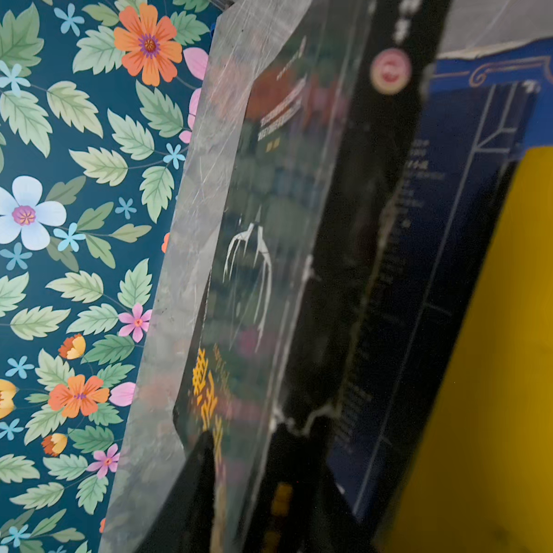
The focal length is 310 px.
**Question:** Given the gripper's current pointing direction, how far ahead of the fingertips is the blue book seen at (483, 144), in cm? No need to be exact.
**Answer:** about 3 cm

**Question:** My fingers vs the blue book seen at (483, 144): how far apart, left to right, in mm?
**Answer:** 68 mm to the right

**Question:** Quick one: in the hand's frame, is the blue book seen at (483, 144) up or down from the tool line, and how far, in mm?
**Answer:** 78 mm up

